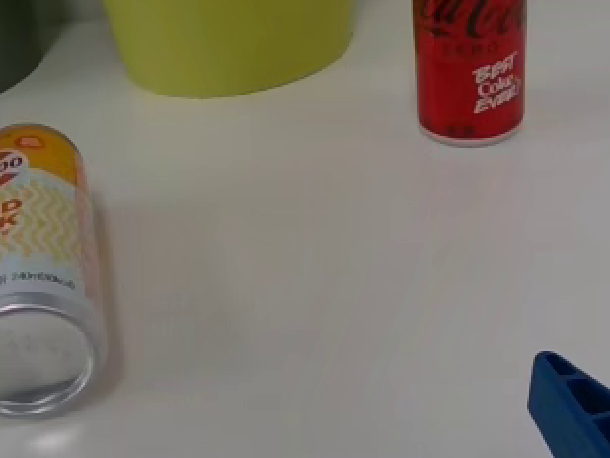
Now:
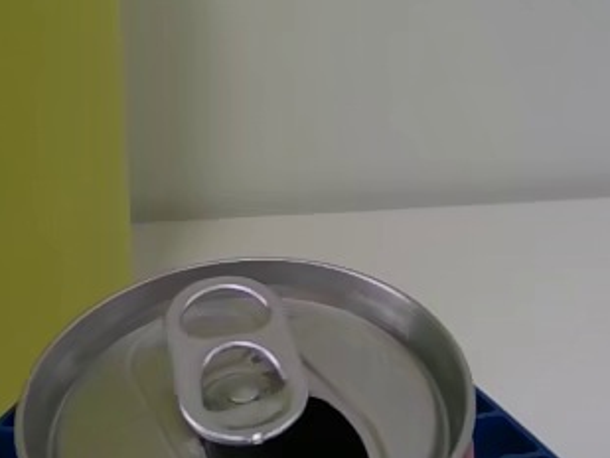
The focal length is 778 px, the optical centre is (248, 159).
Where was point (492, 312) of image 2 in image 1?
[538, 11]
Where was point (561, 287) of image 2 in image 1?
out of view
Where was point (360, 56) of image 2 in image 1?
out of view
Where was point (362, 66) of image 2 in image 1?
out of view
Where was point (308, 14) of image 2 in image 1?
out of view
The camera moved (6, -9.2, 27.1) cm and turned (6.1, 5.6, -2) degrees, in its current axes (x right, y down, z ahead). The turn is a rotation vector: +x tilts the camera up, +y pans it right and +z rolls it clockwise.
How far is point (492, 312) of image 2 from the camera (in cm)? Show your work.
In image 1: (538, 11)
Lens distortion: small
Without the rotation = (538, 11) rotated by (-6.1, -5.6, 2) degrees = (454, 107)
Parallax in y = 107 - 312 = -205 px
Pixels from centre = 107 - 159 = -52 px
Depth = (focal length * move down - pixels from centre * move ahead) / parallax = (778 * (-9.2) - (-52) * 27.1) / (-205) = (-7157.6 - (-1409.2)) / (-205) = -5748.4 / (-205) = 28.0 cm
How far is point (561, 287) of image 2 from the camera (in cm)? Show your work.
In image 1: out of view, so can't triangulate
Estimated depth ≈ 28.5 cm
